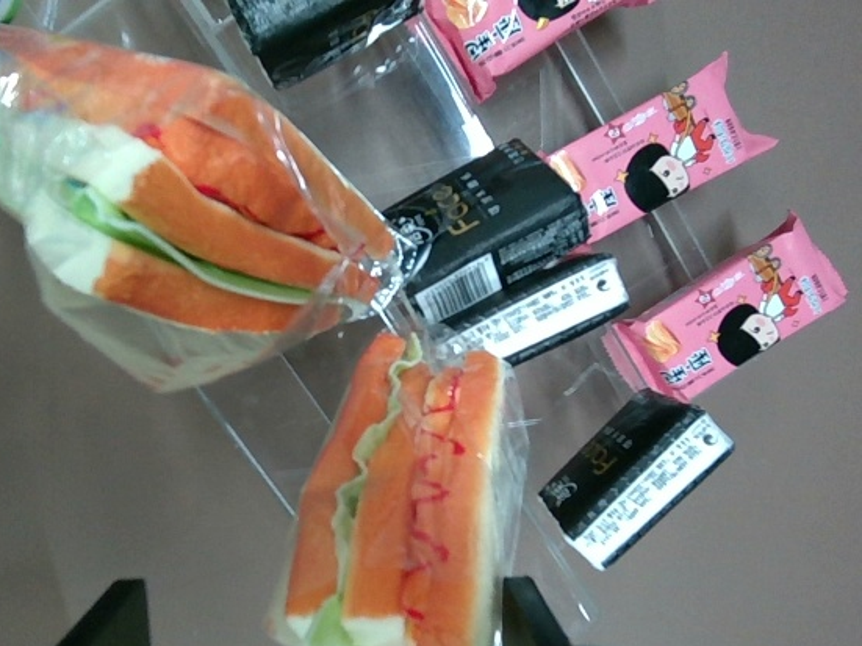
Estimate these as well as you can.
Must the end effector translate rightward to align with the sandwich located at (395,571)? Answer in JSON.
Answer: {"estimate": true}
